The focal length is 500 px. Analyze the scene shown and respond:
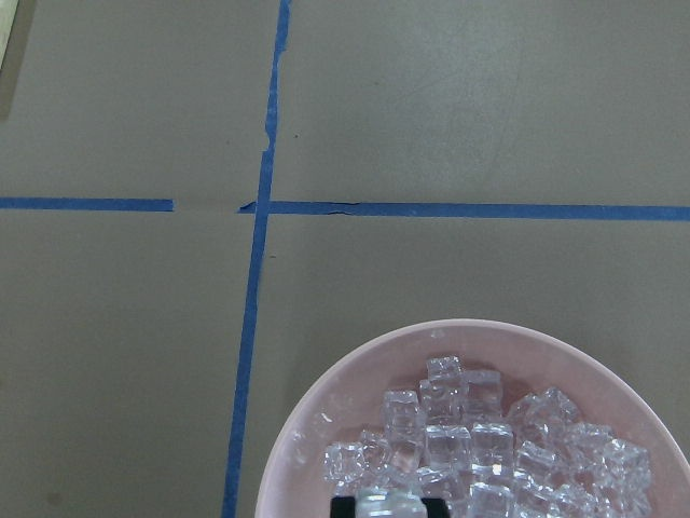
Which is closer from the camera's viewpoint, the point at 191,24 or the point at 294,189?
the point at 294,189

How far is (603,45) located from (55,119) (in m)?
0.445

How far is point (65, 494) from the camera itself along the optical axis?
352 millimetres

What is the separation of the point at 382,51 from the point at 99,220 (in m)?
0.262

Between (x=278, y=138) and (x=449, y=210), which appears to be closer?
(x=449, y=210)

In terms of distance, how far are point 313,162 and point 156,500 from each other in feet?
0.868

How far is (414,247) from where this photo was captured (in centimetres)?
35.7

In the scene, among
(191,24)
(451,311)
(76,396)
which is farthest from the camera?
(191,24)

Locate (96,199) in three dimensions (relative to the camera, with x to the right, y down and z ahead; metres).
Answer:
(-0.201, -0.047, 0.401)

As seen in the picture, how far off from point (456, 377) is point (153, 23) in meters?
0.385

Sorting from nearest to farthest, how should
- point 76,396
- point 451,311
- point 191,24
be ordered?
point 451,311 < point 76,396 < point 191,24

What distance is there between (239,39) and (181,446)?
0.322 meters

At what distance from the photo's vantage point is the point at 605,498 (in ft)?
0.832

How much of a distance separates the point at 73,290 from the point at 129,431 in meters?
0.118

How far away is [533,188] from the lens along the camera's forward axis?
1.163 ft

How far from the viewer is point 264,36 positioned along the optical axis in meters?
0.413

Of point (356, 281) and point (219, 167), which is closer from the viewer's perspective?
point (356, 281)

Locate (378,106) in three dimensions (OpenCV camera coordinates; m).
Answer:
(0.025, -0.117, 0.385)

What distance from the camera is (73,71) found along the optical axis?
0.432 metres

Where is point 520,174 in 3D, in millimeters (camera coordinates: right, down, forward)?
(125, -60, 358)

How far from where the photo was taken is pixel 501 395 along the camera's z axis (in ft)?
0.975

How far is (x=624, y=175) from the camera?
0.348m

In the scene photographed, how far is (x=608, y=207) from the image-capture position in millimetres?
344
